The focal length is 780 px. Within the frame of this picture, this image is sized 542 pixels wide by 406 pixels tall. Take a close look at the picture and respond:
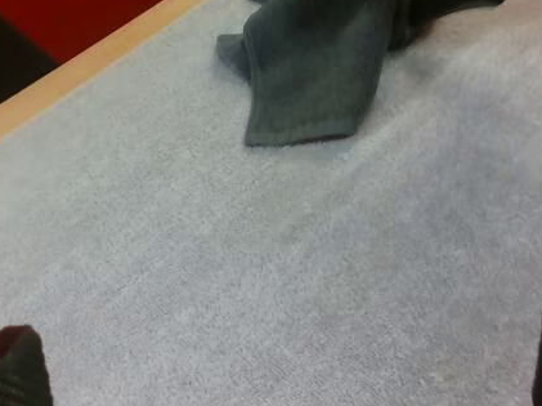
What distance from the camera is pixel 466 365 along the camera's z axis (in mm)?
427

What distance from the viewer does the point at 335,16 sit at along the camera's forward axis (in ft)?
1.843

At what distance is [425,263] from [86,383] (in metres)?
0.211

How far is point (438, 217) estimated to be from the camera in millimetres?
491

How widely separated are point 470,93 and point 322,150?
0.112 meters

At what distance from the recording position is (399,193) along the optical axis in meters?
0.507

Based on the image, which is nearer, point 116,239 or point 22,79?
point 116,239

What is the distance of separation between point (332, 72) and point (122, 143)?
0.163 m

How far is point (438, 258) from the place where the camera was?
47.2 centimetres

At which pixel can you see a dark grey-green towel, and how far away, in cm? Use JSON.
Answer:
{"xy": [314, 74], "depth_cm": 56.0}

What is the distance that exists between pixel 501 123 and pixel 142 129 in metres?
0.256

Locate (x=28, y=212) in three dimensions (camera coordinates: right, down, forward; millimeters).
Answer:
(-171, 6, 550)

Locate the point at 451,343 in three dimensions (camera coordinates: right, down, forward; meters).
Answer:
(0.098, 0.077, 0.436)

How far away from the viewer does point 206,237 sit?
0.510 meters

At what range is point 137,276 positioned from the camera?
499 mm

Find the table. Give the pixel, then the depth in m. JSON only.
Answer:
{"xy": [12, 119], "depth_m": 0.617}

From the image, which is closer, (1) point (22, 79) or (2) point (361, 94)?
(2) point (361, 94)

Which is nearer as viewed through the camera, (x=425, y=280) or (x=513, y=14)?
(x=425, y=280)

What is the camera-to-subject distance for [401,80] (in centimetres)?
57.3
